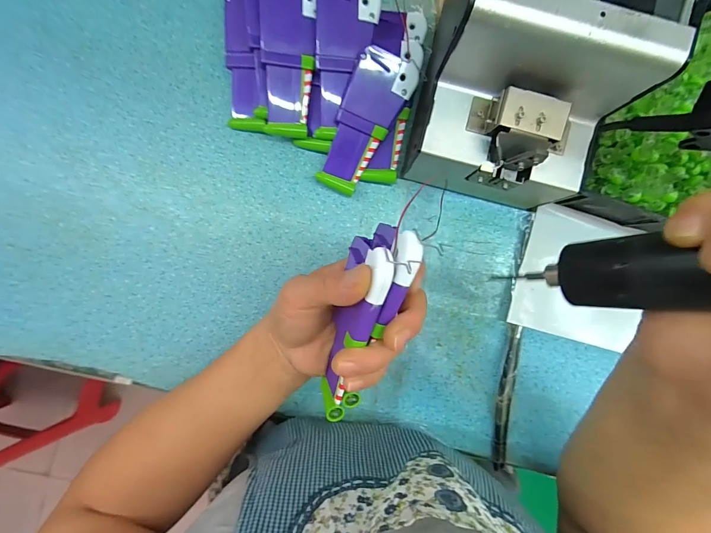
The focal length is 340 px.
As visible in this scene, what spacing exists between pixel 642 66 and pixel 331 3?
0.740 feet

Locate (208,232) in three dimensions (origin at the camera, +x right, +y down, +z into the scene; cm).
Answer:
(-13.9, -3.2, 32.4)

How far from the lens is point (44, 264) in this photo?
1.059 ft

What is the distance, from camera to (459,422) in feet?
1.080

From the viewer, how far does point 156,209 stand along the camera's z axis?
0.322 metres

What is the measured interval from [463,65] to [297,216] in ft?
0.601

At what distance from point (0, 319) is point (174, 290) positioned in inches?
6.57

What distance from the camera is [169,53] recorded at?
0.328 metres

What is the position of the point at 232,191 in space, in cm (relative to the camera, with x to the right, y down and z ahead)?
(-11.7, -7.1, 32.5)

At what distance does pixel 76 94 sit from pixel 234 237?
20.3 centimetres

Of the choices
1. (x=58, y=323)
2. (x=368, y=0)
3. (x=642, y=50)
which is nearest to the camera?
(x=642, y=50)

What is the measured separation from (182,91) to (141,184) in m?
0.097

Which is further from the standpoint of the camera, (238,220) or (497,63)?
(238,220)

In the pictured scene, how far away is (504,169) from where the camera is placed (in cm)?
26.0

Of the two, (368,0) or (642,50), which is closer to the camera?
(642,50)

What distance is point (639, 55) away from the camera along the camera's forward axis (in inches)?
7.51

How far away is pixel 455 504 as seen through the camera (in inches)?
6.84

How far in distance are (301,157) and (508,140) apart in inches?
7.18

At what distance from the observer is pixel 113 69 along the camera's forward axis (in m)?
0.327

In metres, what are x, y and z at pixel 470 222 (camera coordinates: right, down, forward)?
(0.112, -0.043, 0.332)

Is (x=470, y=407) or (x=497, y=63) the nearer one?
(x=497, y=63)

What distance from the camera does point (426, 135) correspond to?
0.249m

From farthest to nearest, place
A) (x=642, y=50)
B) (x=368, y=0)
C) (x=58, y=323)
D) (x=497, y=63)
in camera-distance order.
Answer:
1. (x=58, y=323)
2. (x=368, y=0)
3. (x=497, y=63)
4. (x=642, y=50)
